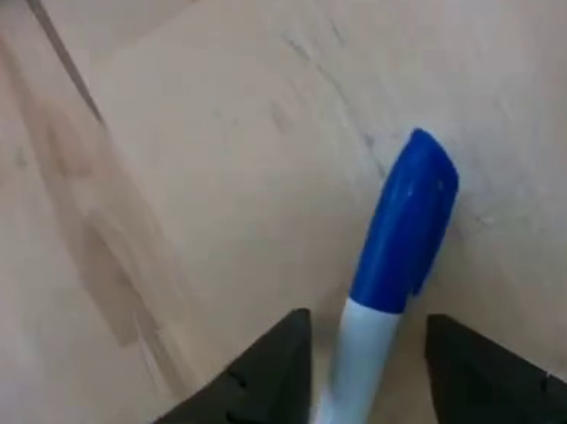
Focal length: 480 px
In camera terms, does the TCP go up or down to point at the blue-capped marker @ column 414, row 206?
up
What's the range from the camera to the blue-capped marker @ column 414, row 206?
roughly 96mm
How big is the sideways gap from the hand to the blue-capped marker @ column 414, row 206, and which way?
right 6mm
